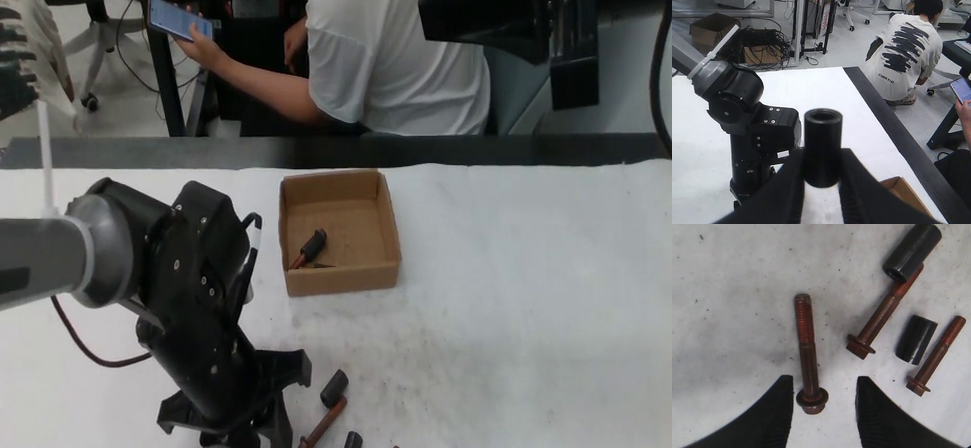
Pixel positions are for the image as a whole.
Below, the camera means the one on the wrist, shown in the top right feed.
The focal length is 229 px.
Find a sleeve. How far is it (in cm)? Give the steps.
Position in the image: (822, 140)
Edge pixels: (821, 188), (823, 108)
Size in pixels = sqrt((823 - 821)^2 + (188 - 108)^2) = 80 px
Real size ≈ 3.7 cm
Distance = focal length * real size / size in pixels = 229 * 3.7 / 80 = 10.6 cm
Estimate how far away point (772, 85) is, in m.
0.76
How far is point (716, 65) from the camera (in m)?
0.30
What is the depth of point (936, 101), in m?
2.06
